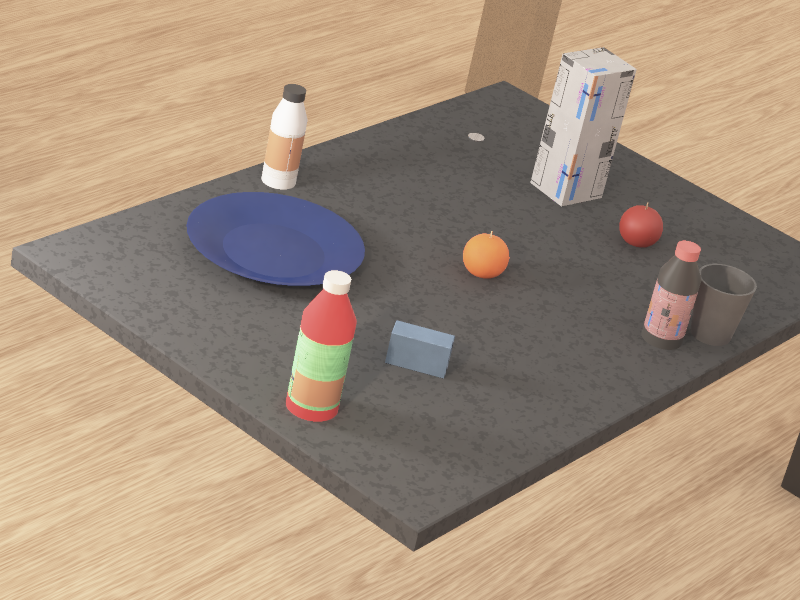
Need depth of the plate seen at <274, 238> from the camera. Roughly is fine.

9 ft

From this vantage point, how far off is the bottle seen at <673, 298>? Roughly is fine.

9 ft

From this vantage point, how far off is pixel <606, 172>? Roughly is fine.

10 ft

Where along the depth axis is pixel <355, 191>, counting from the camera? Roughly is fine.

10 ft

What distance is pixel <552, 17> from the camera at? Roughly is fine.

17 ft

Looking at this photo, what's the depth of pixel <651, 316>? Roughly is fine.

9 ft

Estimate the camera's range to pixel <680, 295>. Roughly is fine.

9 ft

